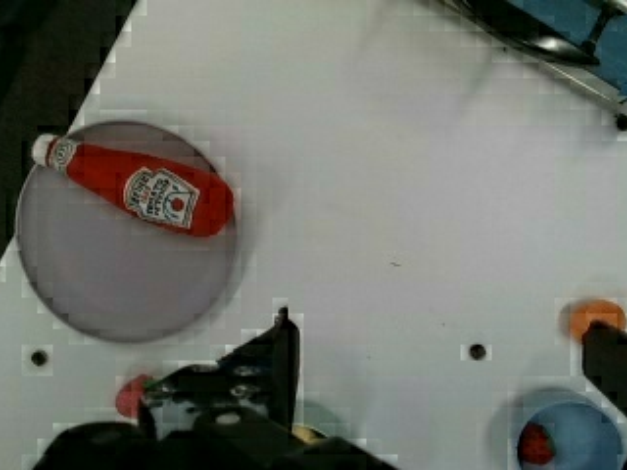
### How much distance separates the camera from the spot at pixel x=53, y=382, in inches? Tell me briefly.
I'd say 24.7 inches.

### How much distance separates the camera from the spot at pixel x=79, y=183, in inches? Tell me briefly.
I'd say 23.8 inches.

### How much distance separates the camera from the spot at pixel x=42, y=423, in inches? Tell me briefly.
I'd say 24.5 inches.

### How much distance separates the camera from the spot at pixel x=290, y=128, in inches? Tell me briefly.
I'd say 24.8 inches.

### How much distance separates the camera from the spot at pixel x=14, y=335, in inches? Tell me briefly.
I'd say 24.5 inches.

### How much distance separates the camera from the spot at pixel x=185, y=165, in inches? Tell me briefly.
I'd say 23.5 inches.

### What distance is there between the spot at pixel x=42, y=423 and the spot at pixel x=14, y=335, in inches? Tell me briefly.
Straight line: 3.7 inches.

